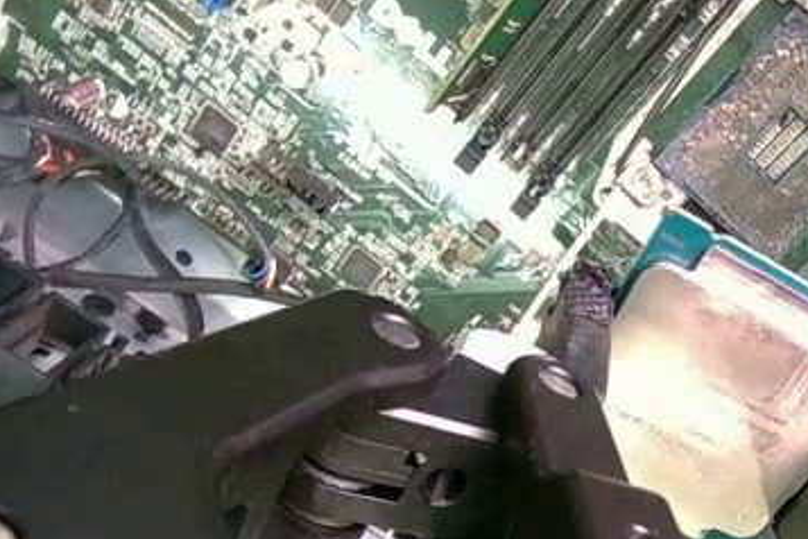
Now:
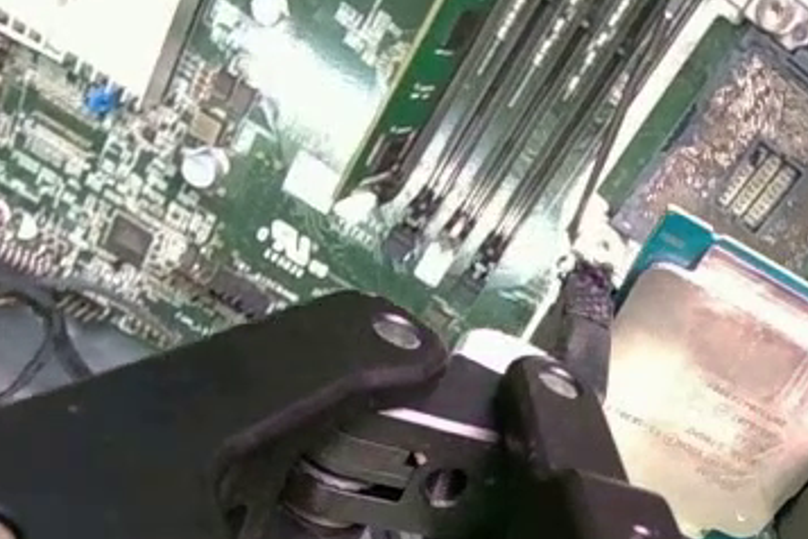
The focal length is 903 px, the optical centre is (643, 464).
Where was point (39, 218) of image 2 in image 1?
[132, 100]
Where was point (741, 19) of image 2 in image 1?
out of view
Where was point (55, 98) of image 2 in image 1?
out of view
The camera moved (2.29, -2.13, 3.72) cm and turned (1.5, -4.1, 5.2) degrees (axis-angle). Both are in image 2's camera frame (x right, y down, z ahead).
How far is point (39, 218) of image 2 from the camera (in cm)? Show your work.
In image 1: (132, 100)
Lens distortion: too large to triangulate
Depth by eye: about 24.5 cm
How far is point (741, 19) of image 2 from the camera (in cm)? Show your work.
In image 1: out of view, so can't triangulate
Depth by eye: about 20.9 cm
